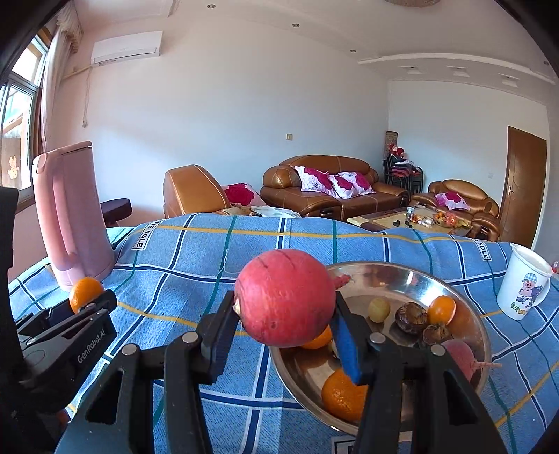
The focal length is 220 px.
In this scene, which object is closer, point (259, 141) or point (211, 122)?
point (211, 122)

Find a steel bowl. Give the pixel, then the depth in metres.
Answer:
(402, 276), 0.254 metres

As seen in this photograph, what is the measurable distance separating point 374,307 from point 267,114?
2.749 meters

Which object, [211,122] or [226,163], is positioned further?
[226,163]

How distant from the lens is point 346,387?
11.5 cm

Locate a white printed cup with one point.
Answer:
(524, 283)

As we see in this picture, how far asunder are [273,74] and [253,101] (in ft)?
1.688

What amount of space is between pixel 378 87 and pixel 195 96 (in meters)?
3.565

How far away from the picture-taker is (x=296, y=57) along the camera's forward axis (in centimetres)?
222.0

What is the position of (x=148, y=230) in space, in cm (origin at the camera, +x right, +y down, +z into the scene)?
(-23.4, -1.7, 32.4)

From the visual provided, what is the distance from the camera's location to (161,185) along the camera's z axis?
2023 mm

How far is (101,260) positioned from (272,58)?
304.6cm

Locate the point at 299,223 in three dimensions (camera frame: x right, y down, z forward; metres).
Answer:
(0.027, -0.026, 0.325)

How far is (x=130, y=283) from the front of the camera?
0.865 ft

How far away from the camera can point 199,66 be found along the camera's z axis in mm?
1701

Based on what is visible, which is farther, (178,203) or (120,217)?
(120,217)

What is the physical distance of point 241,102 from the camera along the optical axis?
215.0 centimetres

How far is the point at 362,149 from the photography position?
3.446 meters

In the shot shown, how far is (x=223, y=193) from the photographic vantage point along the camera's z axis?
1204mm

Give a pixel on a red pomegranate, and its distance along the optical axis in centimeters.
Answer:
(285, 297), 8.6 centimeters
